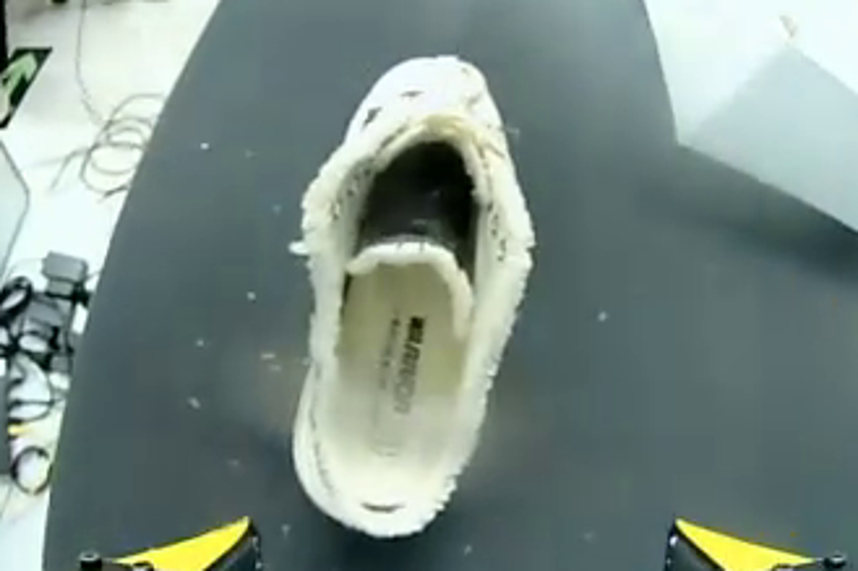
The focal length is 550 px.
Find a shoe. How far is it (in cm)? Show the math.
Pixel: (418, 238)
Edges: (314, 297), (520, 297)
Apparent span = 520 - 314 = 206 px
Real span ~ 8.0 cm
Depth = focal length * real span / apparent span = 550 * 8.0 / 206 = 21.4 cm
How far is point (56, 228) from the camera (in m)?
0.844
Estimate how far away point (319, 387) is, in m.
0.220
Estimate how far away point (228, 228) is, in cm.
27.8
